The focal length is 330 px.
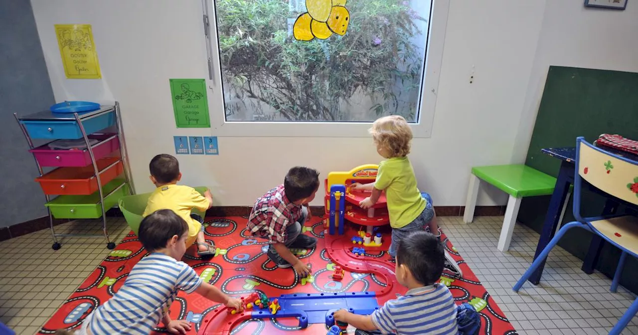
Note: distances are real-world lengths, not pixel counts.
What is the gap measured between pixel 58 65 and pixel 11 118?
433 mm

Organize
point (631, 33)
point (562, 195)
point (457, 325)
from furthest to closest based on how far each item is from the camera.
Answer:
point (631, 33) → point (562, 195) → point (457, 325)

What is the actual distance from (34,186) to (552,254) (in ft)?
11.3

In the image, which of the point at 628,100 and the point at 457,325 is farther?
the point at 628,100

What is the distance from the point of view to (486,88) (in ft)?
7.50

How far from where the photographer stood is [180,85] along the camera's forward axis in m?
2.19

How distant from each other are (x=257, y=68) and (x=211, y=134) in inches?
22.1

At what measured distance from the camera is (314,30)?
7.16 ft

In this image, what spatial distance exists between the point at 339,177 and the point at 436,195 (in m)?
0.85

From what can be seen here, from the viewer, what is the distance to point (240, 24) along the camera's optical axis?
7.11 feet

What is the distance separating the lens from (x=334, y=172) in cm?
233

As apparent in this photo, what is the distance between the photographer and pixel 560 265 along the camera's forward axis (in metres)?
2.02

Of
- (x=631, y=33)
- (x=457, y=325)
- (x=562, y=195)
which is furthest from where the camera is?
(x=631, y=33)

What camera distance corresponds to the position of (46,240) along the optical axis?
7.22 feet

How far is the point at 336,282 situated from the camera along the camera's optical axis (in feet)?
5.90

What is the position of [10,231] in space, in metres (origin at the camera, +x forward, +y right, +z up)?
(2.20, -2.06, -0.43)

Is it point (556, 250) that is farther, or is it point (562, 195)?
point (556, 250)

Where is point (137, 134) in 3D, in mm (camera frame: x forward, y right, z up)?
(2299, -1264, 231)

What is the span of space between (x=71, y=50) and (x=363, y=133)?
77.1 inches

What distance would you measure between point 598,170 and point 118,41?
8.67 ft

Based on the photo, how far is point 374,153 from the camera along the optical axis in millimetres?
2395

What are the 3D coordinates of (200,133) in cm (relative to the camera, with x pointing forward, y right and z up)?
(230, -83, 24)
